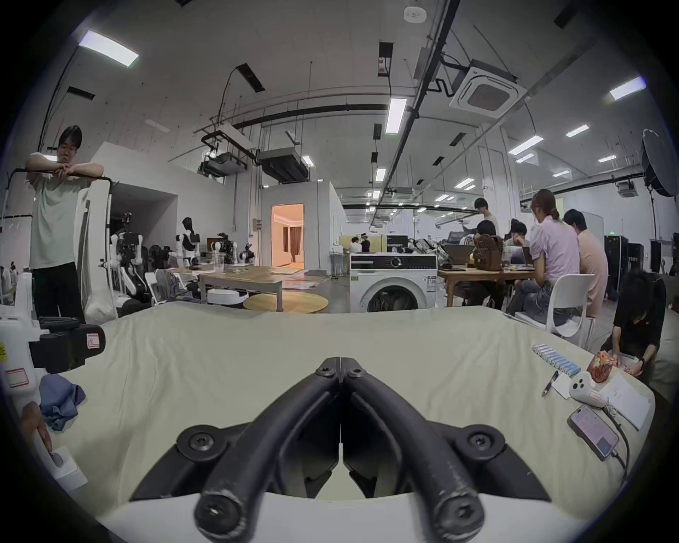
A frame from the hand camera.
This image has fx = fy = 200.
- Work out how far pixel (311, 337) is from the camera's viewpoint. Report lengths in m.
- about 0.692m
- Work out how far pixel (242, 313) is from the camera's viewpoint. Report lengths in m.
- about 0.937m
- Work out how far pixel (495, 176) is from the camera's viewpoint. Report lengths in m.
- about 4.613m
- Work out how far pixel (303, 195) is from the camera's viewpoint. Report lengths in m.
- about 6.041m
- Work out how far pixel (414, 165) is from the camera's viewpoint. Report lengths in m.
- about 7.692m
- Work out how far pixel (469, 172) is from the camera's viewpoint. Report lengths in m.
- about 5.985m
